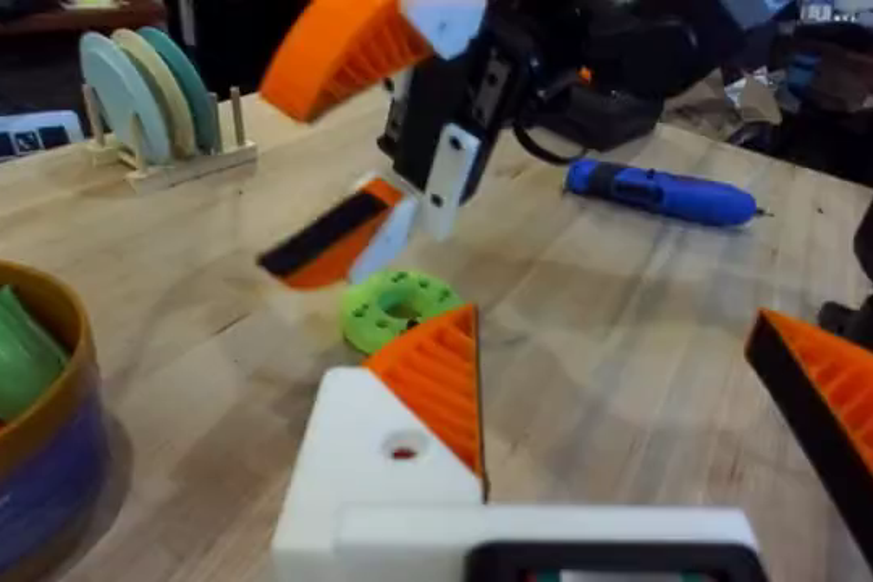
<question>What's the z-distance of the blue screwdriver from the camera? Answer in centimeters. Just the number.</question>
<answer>62.5</answer>
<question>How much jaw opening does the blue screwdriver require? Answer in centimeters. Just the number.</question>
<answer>4.3</answer>
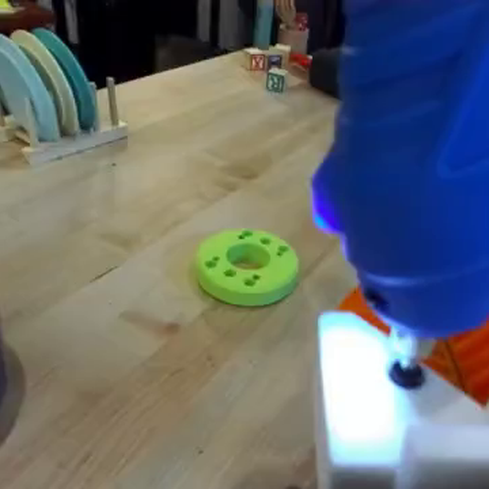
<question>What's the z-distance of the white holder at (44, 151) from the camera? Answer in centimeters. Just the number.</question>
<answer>53.9</answer>
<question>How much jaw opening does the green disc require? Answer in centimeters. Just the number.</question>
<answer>8.5</answer>
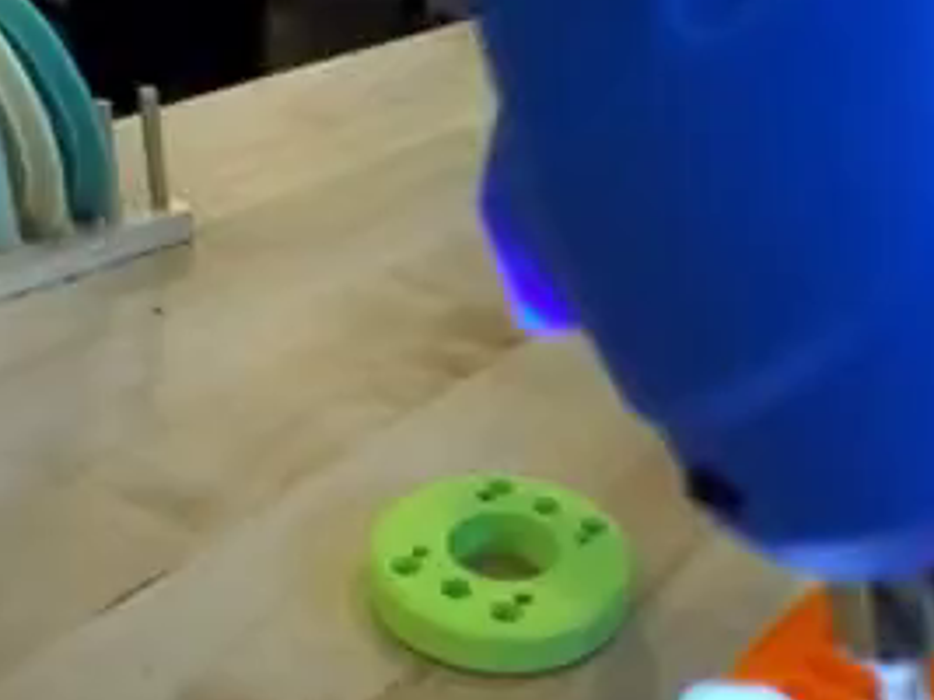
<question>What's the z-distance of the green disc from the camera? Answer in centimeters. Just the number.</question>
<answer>44.9</answer>
